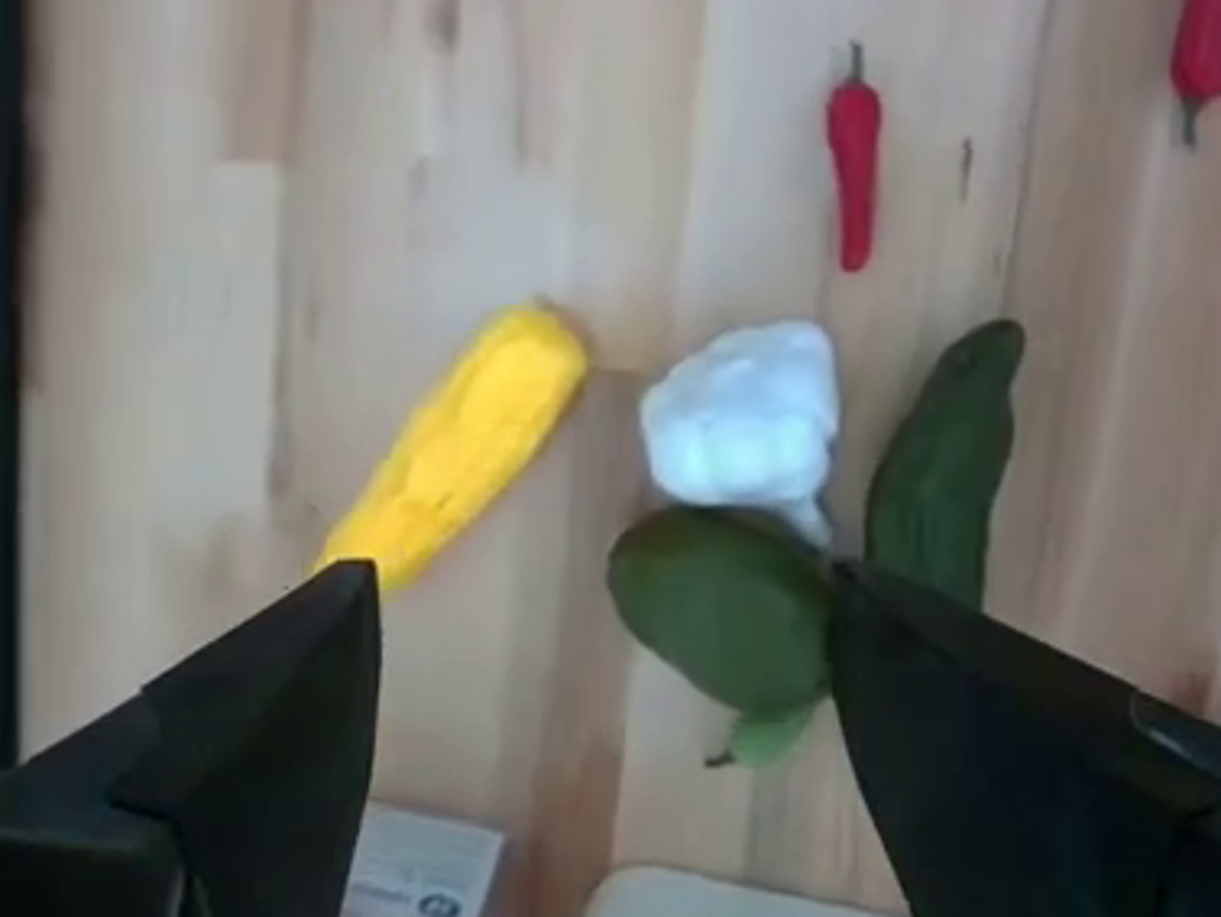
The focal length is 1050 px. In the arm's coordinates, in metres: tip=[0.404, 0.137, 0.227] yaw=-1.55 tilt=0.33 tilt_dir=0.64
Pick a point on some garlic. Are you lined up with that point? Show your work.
Garlic: pixel (743, 406)
Where the gripper would land: (678, 447)
Offset right in the image ≈ 0.017 m
Offset up in the image ≈ 0.011 m
Image right, in the arm's axes = (cos(yaw), sin(yaw)) = (cos(-1.55), sin(-1.55)) = (0.021, -1.000)
Image up, in the arm's axes = (-sin(yaw), cos(yaw)) = (1.000, 0.021)
Move = offset right × image right + offset up × image up = 0.017 × (0.021, -1.000) + 0.011 × (1.000, 0.021) = (0.011, -0.017) m
New position = tip + move = (0.404, 0.137) + (0.011, -0.017) = (0.415, 0.120) m
Length of the move = √(0.011² + (-0.017)²) = 0.02025 m
Lined up (within 0.02 m)? 0.02025 ≥ 0.02, so no
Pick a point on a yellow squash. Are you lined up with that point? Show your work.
Yellow squash: pixel (484, 419)
Where the gripper would land: (678, 447)
Offset right in the image ≈ -0.057 m
Offset up in the image ≈ 0.006 m
Image right, in the arm's axes = (cos(yaw), sin(yaw)) = (cos(-1.55), sin(-1.55)) = (0.021, -1.000)
Image up, in the arm's axes = (-sin(yaw), cos(yaw)) = (1.000, 0.021)
Move = offset right × image right + offset up × image up = -0.057 × (0.021, -1.000) + 0.006 × (1.000, 0.021) = (0.005, 0.057) m
New position = tip + move = (0.404, 0.137) + (0.005, 0.057) = (0.409, 0.194) m
Length of the move = √(0.005² + 0.057²) = 0.057 m
Lined up (within 0.02 m)? 0.057 ≥ 0.02, so no
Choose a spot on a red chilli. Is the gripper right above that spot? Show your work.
Red chilli: pixel (853, 102)
Where the gripper would land: (678, 447)
Offset right in the image ≈ 0.049 m
Offset up in the image ≈ 0.098 m
Image right, in the arm's axes = (cos(yaw), sin(yaw)) = (cos(-1.55), sin(-1.55)) = (0.021, -1.000)
Image up, in the arm's axes = (-sin(yaw), cos(yaw)) = (1.000, 0.021)
Move = offset right × image right + offset up × image up = 0.049 × (0.021, -1.000) + 0.098 × (1.000, 0.021) = (0.099, -0.047) m
New position = tip + move = (0.404, 0.137) + (0.099, -0.047) = (0.503, 0.090) m
Length of the move = √(0.099² + (-0.047)²) = 0.110 m
Lined up (within 0.02 m)? 0.110 ≥ 0.02, so no
